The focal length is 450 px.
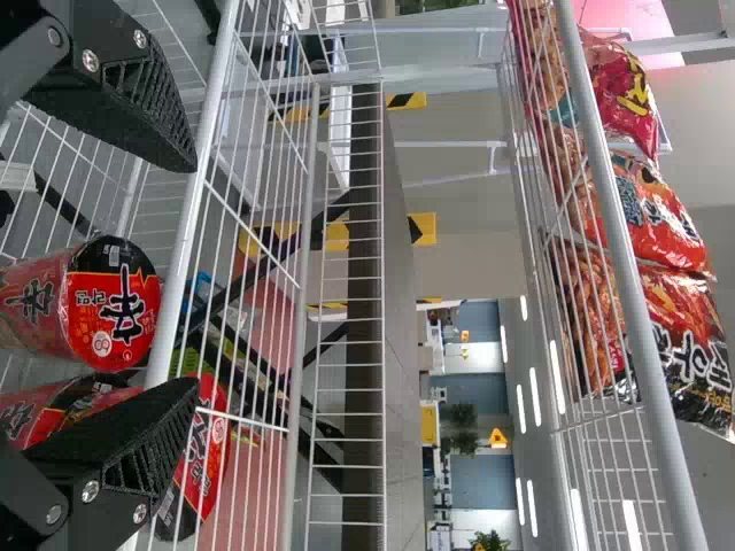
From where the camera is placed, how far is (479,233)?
1.701m

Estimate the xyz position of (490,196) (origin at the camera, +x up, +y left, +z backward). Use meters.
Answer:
(0.288, -0.447, -1.712)

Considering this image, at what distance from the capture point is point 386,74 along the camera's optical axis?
0.669m

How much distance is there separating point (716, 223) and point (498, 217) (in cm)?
79.5

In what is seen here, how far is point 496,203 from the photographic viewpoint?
5.594 feet

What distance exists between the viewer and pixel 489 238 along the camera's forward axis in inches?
68.44

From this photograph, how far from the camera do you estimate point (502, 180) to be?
1.719 metres

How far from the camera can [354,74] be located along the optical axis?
26.53 inches

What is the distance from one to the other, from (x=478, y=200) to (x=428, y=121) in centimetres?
44.0

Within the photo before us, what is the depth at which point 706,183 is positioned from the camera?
157.9 cm

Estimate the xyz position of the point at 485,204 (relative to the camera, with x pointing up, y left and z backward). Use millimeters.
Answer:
(258, -425, -1711)

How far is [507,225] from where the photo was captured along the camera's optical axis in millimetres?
1695

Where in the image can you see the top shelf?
(629, 276)
